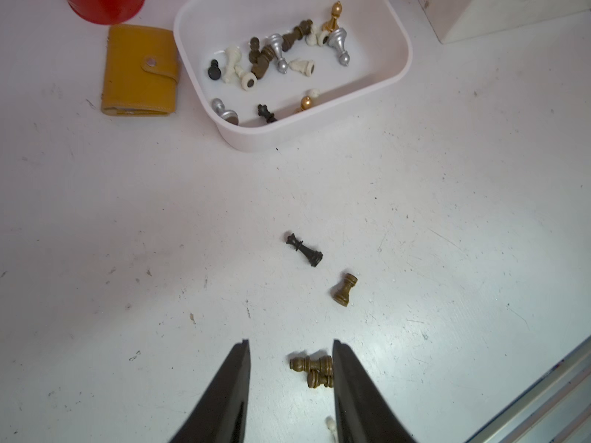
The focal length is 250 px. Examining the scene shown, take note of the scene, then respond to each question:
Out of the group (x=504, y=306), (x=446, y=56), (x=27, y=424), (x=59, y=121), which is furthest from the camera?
(x=446, y=56)

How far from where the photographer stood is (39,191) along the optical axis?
0.252 meters

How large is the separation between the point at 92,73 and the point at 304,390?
1.356ft

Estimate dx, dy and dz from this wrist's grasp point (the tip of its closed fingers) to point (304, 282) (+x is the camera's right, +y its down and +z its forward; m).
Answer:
(0.013, 0.014, 0.178)

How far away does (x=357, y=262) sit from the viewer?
0.288 meters

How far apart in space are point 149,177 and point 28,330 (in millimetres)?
173

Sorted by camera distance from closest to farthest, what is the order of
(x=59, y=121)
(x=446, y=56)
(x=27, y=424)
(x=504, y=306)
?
1. (x=27, y=424)
2. (x=59, y=121)
3. (x=504, y=306)
4. (x=446, y=56)

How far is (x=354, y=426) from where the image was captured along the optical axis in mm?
69

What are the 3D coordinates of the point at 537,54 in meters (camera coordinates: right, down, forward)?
(0.387, -0.250, 0.402)

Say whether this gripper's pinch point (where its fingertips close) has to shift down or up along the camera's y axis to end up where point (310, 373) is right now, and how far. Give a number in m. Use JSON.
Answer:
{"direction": "down", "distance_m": 0.092}

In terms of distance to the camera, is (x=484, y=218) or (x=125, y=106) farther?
(x=484, y=218)

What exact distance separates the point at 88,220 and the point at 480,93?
0.531 meters

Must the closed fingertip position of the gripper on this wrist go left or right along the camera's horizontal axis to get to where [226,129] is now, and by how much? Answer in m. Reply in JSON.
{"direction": "left", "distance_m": 0.063}

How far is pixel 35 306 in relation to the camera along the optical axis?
23.2cm

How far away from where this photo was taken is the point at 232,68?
31.1 centimetres

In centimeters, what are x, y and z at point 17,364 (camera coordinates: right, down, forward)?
(-25.4, 12.3, 22.1)

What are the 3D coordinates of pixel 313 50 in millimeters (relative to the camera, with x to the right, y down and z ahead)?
(24, -220, 338)

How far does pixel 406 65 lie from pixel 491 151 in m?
0.182

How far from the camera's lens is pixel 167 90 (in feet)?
0.921

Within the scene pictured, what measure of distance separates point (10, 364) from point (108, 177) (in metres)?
0.182

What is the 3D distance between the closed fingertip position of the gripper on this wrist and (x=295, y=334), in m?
0.177

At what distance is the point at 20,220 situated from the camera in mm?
245

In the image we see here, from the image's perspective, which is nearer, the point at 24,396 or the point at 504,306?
the point at 24,396

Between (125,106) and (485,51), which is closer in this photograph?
(125,106)

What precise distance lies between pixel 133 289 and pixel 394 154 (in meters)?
0.336

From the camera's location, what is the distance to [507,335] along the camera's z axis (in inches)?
11.73

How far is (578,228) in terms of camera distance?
1.132 ft
